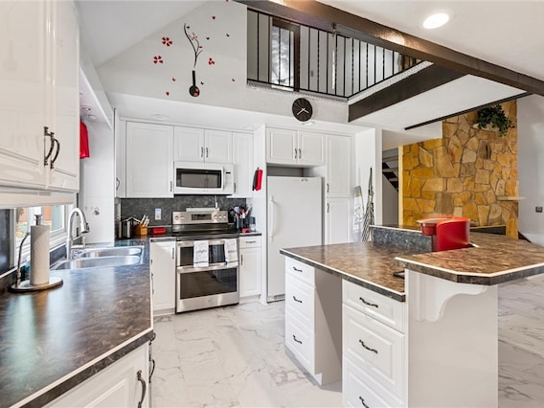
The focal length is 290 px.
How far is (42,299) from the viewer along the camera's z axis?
1372 millimetres

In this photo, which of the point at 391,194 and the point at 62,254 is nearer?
the point at 62,254

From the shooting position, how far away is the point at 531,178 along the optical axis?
5.95 metres

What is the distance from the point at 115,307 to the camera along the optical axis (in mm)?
1260

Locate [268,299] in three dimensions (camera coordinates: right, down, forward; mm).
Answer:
(-42, 1223, 3761)

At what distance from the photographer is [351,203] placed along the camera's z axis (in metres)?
4.25

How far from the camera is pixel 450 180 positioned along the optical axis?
15.5 feet

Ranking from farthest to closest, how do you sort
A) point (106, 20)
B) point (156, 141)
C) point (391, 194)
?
point (391, 194) > point (156, 141) > point (106, 20)

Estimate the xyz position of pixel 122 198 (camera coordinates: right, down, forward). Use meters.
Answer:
(-1.86, -0.07, 3.66)

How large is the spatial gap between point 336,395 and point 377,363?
25.9 inches

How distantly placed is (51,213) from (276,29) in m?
4.36

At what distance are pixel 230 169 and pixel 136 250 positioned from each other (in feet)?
5.26

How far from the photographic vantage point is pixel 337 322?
2098 mm

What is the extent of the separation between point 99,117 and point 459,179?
517cm

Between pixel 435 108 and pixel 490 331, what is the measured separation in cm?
256

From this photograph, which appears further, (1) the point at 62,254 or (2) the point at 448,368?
(1) the point at 62,254

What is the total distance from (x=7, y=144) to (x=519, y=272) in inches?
68.7

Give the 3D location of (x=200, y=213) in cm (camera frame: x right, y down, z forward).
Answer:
(-97, 12, 402)

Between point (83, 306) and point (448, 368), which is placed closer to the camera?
point (83, 306)

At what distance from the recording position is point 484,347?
164 centimetres

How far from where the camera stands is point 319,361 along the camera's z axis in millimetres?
2057

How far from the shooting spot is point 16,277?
5.30 feet

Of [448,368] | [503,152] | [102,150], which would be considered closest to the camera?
[448,368]
